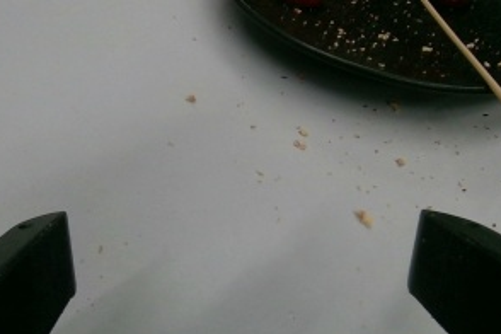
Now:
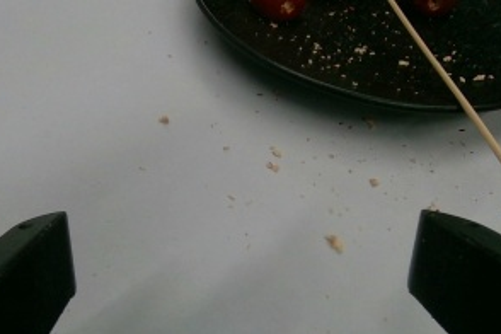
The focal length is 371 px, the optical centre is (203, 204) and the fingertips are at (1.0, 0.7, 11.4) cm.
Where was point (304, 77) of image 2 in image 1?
[331, 56]
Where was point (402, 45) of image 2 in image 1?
[424, 32]
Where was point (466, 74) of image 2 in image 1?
[490, 59]
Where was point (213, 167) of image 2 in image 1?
[241, 145]
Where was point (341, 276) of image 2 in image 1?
[371, 250]
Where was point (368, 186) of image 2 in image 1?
[395, 166]
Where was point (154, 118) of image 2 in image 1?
[178, 98]
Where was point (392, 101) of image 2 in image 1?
[420, 81]
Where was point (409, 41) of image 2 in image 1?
[432, 29]
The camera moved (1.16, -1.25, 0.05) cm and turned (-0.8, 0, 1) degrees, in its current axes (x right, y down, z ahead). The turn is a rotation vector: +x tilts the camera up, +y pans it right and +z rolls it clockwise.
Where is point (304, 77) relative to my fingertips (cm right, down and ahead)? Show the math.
Match in image 1: (331, 56)
Lens distortion: small
With the camera's turn undone = (331, 56) rotated by (0.8, 0, -1) degrees = (329, 48)
Disparity in y = 48 − 77 = -29 px
Pixels from centre = 48 − 204 = -156 px
Depth = (focal length × move down − pixels from centre × move ahead) / disparity = (371 × (-1.25) − (-156) × 0.05) / (-29) = (-463.75 − (-7.8)) / (-29) = -455.95 / (-29) = 15.7 cm
Right of the camera = (x − centre x) × depth / focal length = (304 − 203) × 15.7 / 371 = 4.3 cm
Down from the camera = (y − centre y) × depth / focal length = (77 − 204) × 15.7 / 371 = -5.4 cm
From the fingertips = (right, down, depth) − fingertips = (4.3, -5.4, 15.7) − (1.0, 0.7, 11.4) = (3.3, -6.1, 4.3) cm
Between the fingers? no
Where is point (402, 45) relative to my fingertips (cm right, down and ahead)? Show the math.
Match in image 1: (424, 32)
Lens distortion: small
With the camera's turn undone = (424, 32) rotated by (0.8, 0, -1) degrees = (422, 22)
Disparity in y = 22 − 45 = -23 px
Pixels from centre = 22 − 204 = -182 px
Depth = (focal length × move down − pixels from centre × move ahead) / disparity = (371 × (-1.25) − (-182) × 0.05) / (-23) = (-463.75 − (-9.1)) / (-23) = -454.65 / (-23) = 19.8 cm
Right of the camera = (x − centre x) × depth / focal length = (402 − 203) × 19.8 / 371 = 10.6 cm
Down from the camera = (y − centre y) × depth / focal length = (45 − 204) × 19.8 / 371 = -8.5 cm
From the fingertips = (right, down, depth) − fingertips = (10.6, -8.5, 19.8) − (1.0, 0.7, 11.4) = (9.6, -9.2, 8.4) cm
Between the fingers? no
